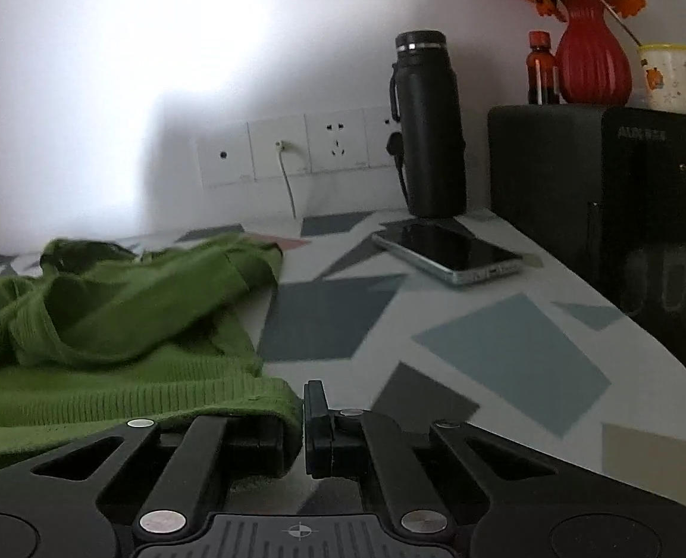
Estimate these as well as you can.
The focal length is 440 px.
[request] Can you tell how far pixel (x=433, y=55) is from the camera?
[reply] Around 0.512m
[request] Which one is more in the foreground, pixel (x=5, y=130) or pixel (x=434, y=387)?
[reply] Pixel (x=434, y=387)
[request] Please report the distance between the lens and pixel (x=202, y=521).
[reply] Around 0.057m
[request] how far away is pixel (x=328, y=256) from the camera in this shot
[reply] Around 0.468m
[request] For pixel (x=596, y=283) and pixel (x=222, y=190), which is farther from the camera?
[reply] Pixel (x=222, y=190)
